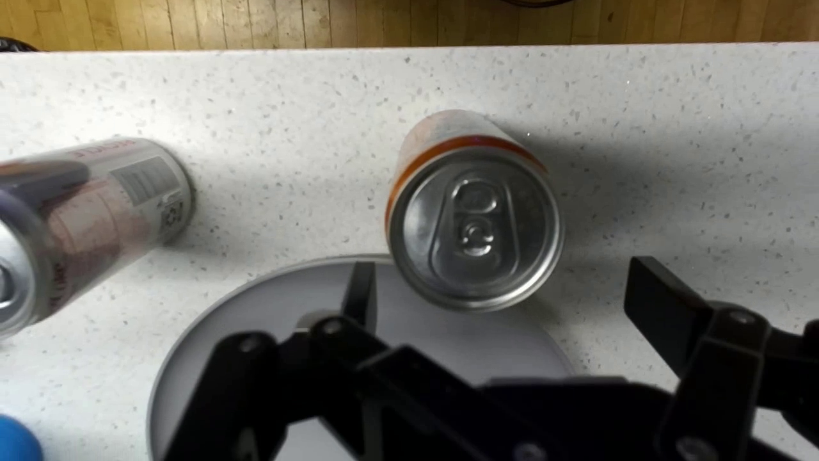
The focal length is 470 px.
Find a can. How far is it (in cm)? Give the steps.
Pixel: (473, 223)
Edges: (390, 193), (563, 235)
Size in the image = √((563 - 390)² + (235 - 193)²) = 178 px
True size ≈ 5.6 cm
Distance = focal length · true size / size in the image = 470 · 5.6 / 178 = 14.8 cm
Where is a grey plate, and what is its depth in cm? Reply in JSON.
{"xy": [493, 344], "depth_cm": 27.4}
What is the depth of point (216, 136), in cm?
24.1
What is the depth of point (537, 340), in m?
0.27
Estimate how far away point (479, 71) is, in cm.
22.9
